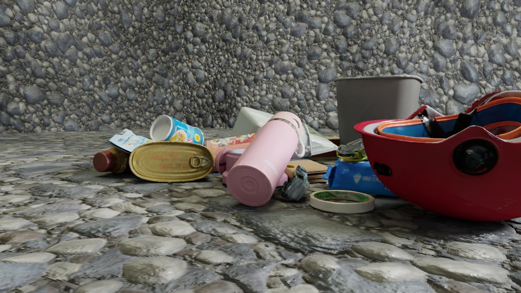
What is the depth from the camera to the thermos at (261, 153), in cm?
56.8
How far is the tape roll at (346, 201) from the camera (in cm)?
50.9
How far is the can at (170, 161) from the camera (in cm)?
68.7
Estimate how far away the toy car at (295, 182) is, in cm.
56.4
